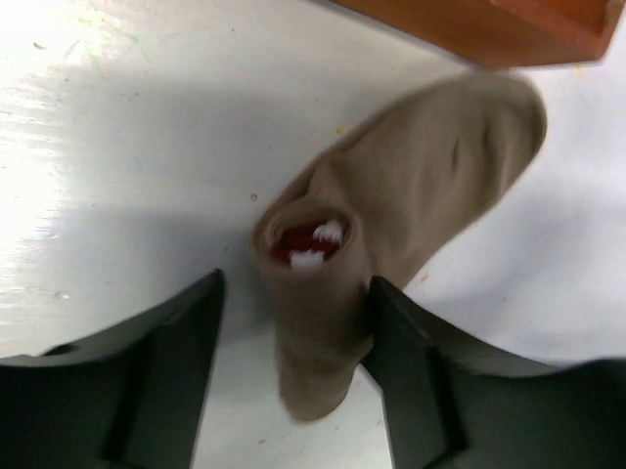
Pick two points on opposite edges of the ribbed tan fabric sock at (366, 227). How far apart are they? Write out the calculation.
True size ~ 14.5 cm
Edge pixels: (277, 341), (487, 73)
Size in pixels = sqrt((487 - 277)**2 + (341 - 73)**2) = 340 px
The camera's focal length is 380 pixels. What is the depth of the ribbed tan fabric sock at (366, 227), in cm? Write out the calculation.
Depth = focal length * true size / size in pixels = 380 * 14.5 / 340 = 16.2 cm
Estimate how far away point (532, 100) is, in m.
0.174
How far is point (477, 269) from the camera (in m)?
0.218
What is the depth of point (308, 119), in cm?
14.7
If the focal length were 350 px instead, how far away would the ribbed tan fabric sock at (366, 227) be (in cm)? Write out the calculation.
Depth = focal length * true size / size in pixels = 350 * 14.5 / 340 = 14.9 cm
